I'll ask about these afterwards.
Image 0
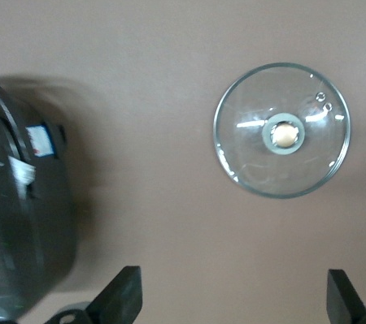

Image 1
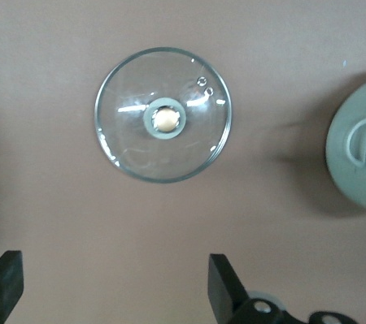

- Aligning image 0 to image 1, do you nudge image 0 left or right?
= left
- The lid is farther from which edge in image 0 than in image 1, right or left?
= left
